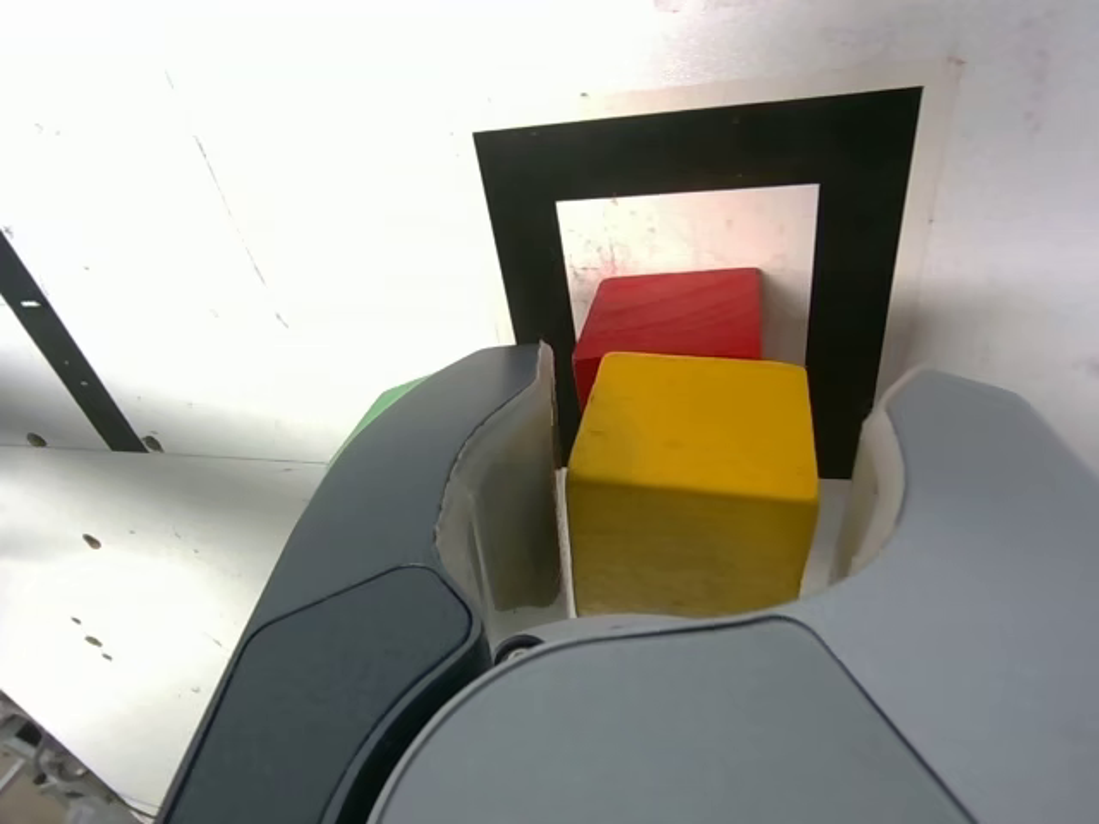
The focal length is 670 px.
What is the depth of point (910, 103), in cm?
13.6
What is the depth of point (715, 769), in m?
0.050
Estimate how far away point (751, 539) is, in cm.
10.9
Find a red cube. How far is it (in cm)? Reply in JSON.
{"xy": [675, 315], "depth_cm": 15.5}
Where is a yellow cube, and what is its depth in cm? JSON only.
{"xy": [696, 479], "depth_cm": 10.9}
